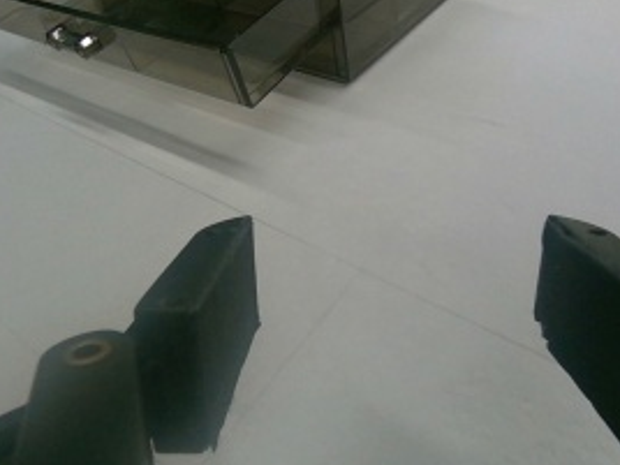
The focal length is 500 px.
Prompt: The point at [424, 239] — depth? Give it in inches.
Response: 7.8 inches

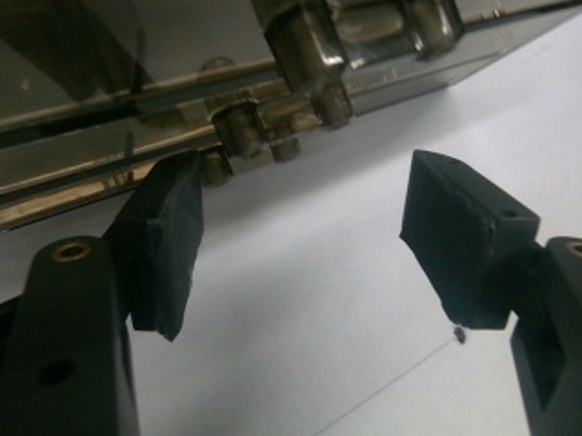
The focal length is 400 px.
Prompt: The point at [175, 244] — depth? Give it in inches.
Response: 3.2 inches

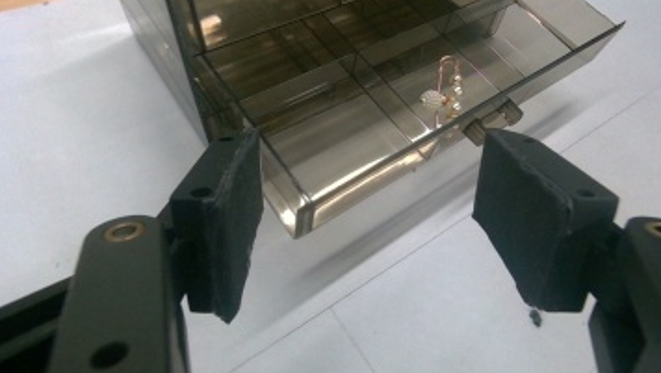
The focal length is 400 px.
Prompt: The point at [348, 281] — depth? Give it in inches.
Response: 7.7 inches

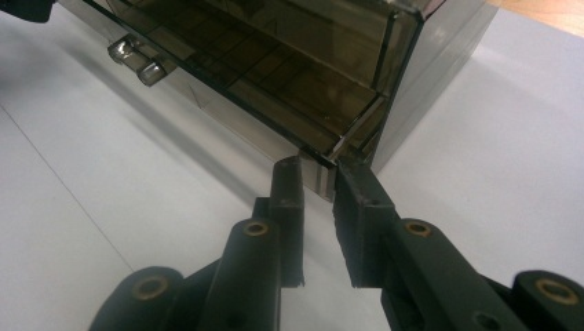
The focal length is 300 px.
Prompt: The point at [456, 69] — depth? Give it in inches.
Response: 7.0 inches

